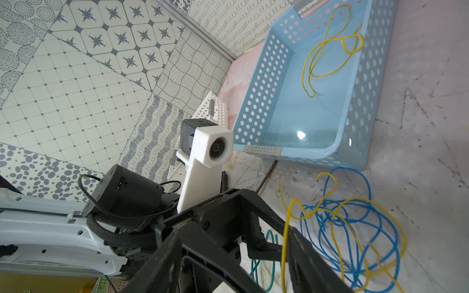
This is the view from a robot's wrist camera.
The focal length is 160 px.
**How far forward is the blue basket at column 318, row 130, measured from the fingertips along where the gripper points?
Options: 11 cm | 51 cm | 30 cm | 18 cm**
18 cm

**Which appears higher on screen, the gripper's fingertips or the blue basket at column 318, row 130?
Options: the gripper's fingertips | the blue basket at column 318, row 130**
the blue basket at column 318, row 130

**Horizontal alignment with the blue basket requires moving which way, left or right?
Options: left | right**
right

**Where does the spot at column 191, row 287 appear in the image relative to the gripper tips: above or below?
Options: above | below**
below

